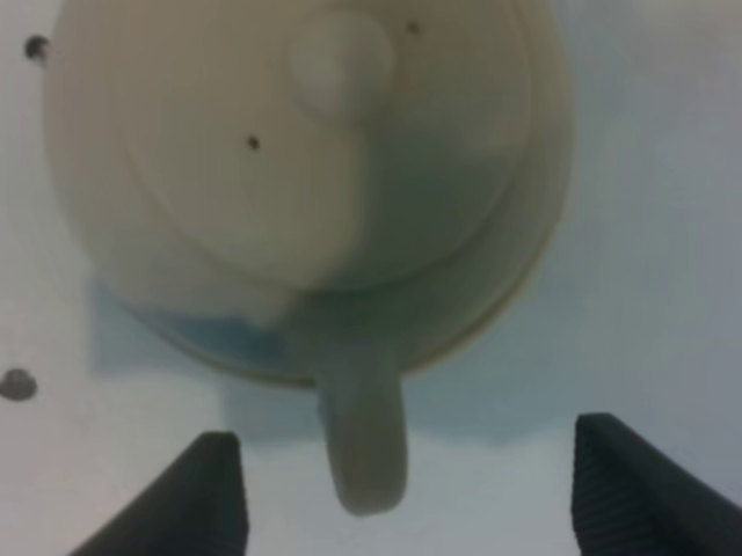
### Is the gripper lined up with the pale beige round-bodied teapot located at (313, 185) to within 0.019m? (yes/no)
no

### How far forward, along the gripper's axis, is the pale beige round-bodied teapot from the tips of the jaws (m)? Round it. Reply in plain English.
Along the tool axis, the pale beige round-bodied teapot sits beyond the tool tip by 0.05m.

